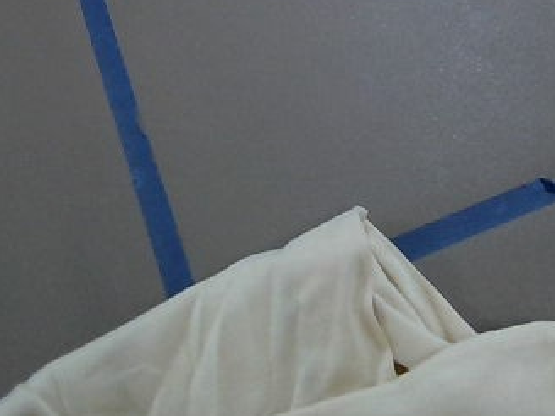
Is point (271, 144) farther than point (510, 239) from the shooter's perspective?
Yes

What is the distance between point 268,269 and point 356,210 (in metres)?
0.036

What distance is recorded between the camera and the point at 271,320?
0.243 metres

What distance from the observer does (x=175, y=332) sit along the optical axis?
24.6 centimetres

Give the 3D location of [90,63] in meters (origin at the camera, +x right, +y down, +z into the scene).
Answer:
(-0.074, -0.057, 0.313)

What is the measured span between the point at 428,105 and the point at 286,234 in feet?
0.227

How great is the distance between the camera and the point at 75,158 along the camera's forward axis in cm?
29.8

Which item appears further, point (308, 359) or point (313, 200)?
point (313, 200)

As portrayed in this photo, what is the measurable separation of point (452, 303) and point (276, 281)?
0.057 meters

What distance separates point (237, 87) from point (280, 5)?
0.129ft

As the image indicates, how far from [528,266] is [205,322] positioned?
0.104m

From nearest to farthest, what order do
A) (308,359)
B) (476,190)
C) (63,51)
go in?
(308,359)
(476,190)
(63,51)

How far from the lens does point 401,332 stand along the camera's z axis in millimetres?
238

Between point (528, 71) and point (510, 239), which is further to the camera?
point (528, 71)

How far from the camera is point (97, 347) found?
24.8cm

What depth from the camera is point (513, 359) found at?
9.08 inches

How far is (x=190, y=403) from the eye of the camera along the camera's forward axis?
0.783 ft

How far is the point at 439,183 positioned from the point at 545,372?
0.072 m

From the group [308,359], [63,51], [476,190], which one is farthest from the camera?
[63,51]

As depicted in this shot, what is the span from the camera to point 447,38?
0.941 ft

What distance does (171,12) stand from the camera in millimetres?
316

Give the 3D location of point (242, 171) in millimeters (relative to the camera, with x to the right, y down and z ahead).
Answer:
(-12, -13, 282)

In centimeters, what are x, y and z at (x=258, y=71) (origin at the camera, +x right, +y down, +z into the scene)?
(-0.7, -5.2, 29.7)
